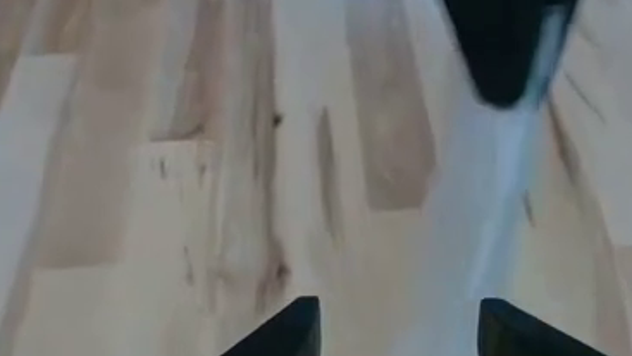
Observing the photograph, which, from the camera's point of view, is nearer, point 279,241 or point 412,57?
point 279,241

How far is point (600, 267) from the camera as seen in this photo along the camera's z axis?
286mm

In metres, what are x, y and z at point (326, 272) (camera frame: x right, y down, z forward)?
(0.006, 0.049, 0.287)

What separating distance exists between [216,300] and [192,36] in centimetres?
20.2

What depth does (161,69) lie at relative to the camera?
0.379 m

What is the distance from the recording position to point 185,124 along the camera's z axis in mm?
350

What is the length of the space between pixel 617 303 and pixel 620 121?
0.134 metres

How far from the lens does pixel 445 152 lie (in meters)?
0.336

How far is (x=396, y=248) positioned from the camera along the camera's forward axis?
295mm

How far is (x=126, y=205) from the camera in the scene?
1.028 feet

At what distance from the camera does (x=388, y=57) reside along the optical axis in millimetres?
386

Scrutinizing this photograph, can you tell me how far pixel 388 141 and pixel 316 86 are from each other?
64mm

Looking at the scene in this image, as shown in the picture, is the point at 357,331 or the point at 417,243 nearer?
the point at 357,331

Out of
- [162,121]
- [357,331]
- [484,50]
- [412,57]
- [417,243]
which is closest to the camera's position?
[484,50]

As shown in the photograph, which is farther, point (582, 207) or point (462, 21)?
point (582, 207)

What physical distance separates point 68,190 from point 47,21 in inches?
6.03

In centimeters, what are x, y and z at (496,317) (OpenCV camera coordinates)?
(3.1, 2.4, 9.2)

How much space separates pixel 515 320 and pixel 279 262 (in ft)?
0.690

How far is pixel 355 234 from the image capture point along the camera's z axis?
0.300m

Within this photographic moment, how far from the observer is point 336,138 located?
343 mm

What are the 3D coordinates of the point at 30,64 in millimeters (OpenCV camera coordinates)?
(-186, -73, 382)

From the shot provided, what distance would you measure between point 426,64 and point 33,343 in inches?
11.24

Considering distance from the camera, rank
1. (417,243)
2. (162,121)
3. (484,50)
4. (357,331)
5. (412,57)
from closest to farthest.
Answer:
(484,50), (357,331), (417,243), (162,121), (412,57)
